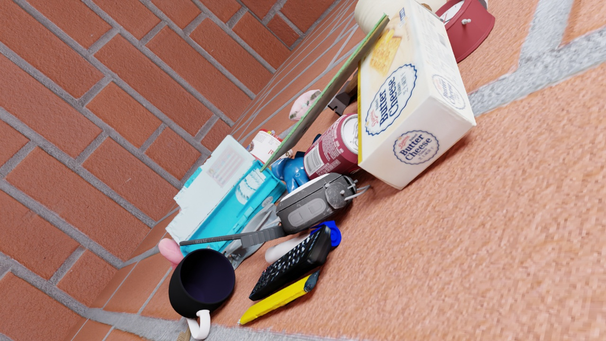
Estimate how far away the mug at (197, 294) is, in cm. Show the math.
Edges: (230, 262), (190, 333)
True size across the view ≈ 11.8 cm
Apparent size = √((230 - 190)² + (333 - 262)²) = 81 px
Focal length ≈ 430 px
Distance from the camera = focal length · true size / apparent size = 430 · 11.8 / 81 = 62.6 cm
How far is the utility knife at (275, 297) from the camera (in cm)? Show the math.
Edges: (238, 321), (318, 278)
True size across the view ≈ 9.9 cm
Apparent size = √((318 - 238)² + (321 - 278)²) = 91 px
Distance from the camera = focal length · true size / apparent size = 430 · 9.9 / 91 = 46.8 cm
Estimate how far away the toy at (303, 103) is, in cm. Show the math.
Edges: (317, 89), (291, 120)
True size across the view ≈ 9.8 cm
Apparent size = √((317 - 291)² + (120 - 89)²) = 40 px
Distance from the camera = focal length · true size / apparent size = 430 · 9.8 / 40 = 105.3 cm
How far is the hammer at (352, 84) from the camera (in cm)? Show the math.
Edges: (424, 3), (333, 111)
True size across the view ≈ 22.8 cm
Apparent size = √((424 - 333)² + (111 - 3)²) = 141 px
Distance from the camera = focal length · true size / apparent size = 430 · 22.8 / 141 = 69.5 cm
